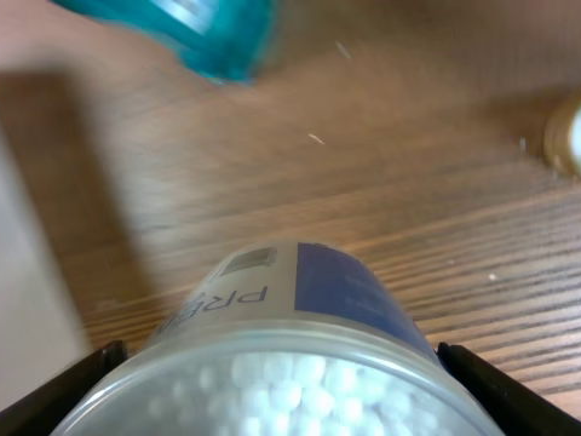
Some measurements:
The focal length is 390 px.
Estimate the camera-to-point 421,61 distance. Point 421,61 sits about 188 mm away.
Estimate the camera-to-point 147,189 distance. Point 147,189 sits about 224 mm away.
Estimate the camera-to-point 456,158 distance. Point 456,158 sits about 193 mm away.
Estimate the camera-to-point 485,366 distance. Point 485,366 sits about 77 mm away.
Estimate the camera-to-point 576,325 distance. Point 576,325 sits about 198 mm away.
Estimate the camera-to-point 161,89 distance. Point 161,89 sits about 212 mm away.
